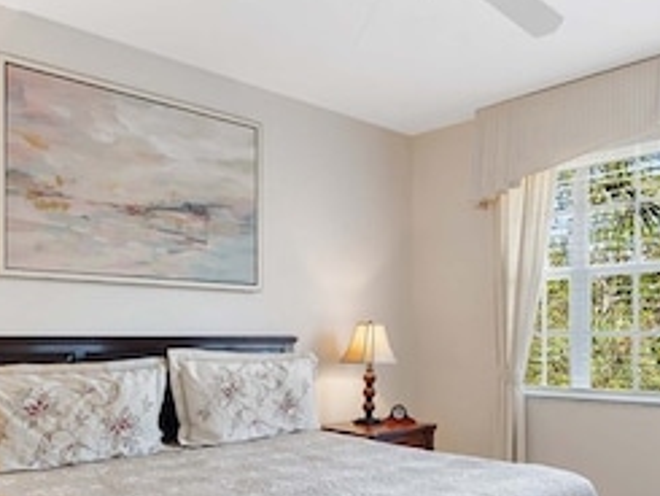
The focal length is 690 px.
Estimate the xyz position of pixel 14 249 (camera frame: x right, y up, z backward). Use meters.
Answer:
(-1.39, -0.03, -3.16)

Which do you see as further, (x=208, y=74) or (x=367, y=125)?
(x=367, y=125)

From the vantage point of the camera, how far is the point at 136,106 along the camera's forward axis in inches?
142

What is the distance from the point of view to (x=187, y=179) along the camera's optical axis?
3.76 m

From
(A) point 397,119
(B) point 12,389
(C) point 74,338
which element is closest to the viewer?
(B) point 12,389

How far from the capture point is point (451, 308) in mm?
4747

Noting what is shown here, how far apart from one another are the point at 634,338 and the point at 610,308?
23 centimetres

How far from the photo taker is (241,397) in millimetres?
3355

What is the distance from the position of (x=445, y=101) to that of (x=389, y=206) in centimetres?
81

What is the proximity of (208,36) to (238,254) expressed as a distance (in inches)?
43.5

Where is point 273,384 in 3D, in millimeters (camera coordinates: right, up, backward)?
(-285, -720, -3513)

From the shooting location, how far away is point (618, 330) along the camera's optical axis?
400cm

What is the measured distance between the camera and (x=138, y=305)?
3521 millimetres

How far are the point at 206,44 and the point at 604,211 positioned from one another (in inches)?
95.8

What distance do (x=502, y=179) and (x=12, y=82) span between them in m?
2.75

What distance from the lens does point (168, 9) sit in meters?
3.30

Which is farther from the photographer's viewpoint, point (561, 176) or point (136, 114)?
point (561, 176)

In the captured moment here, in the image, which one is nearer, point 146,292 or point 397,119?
point 146,292

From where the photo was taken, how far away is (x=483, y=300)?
455cm

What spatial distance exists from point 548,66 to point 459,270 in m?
1.42

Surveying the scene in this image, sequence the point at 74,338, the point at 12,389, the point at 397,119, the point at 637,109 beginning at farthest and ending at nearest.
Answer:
1. the point at 397,119
2. the point at 637,109
3. the point at 74,338
4. the point at 12,389

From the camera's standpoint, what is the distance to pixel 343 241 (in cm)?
456

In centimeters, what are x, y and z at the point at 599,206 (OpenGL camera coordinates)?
(162, 22, -421)
